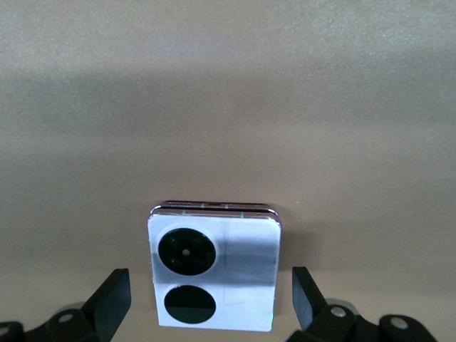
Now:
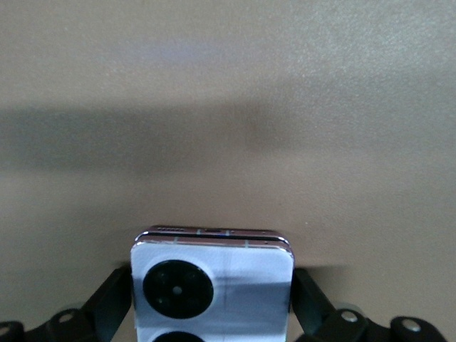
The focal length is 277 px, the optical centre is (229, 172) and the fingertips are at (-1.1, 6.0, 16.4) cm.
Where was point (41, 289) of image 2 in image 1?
[73, 248]
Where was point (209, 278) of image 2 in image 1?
[212, 242]
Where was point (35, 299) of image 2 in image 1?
[68, 256]
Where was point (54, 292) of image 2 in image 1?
[85, 251]
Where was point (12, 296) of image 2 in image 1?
[48, 253]
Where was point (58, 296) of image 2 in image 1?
[88, 254]
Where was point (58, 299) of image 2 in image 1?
[88, 256]
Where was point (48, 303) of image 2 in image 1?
[81, 259]
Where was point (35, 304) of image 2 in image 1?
[69, 259]
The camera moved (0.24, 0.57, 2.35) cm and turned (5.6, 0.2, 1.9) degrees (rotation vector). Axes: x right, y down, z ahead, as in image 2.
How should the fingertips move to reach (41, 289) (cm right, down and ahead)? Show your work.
Match in image 1: (73, 248)
Lens distortion: small
With the camera's turn undone = (73, 248) rotated by (-5.6, -0.2, -1.9) degrees = (70, 284)
Disparity in x = 70 − 41 = 29 px
Pixels from centre = 70 − 229 = -159 px
Depth = (focal length × move right − pixels from centre × move ahead) ÷ disparity = (277 × 0.24 − (-159) × 2.35) ÷ 29 = (66.48 − (-373.65)) ÷ 29 = 440.13 ÷ 29 = 15.2 cm
Right of the camera ≈ -10.5 cm
Down from the camera ≈ 6.5 cm
From the fingertips = (right, down, depth) − fingertips = (-10.5, 6.5, 15.2) − (-1.1, 6.0, 16.4) = (-9.4, 0.5, -1.2) cm
Between the fingers? no
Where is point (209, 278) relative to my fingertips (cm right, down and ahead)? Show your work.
Match in image 1: (212, 242)
Lens distortion: small
With the camera's turn undone = (212, 242) rotated by (-5.6, -0.2, -1.9) degrees = (213, 272)
Disparity in y = 272 − 278 = -6 px, too small to triangulate
Estimated depth ≈ 11.9 cm
Right of the camera = (x − centre x) × depth ÷ focal length = (209 − 229) × 11.9 ÷ 277 = -0.9 cm
Down from the camera = (y − centre y) × depth ÷ focal length = (278 − 172) × 11.9 ÷ 277 = 4.6 cm
From the fingertips = (right, down, depth) − fingertips = (-0.9, 4.6, 11.9) − (-1.1, 6.0, 16.4) = (0.2, -1.4, -4.5) cm
Between the fingers? no
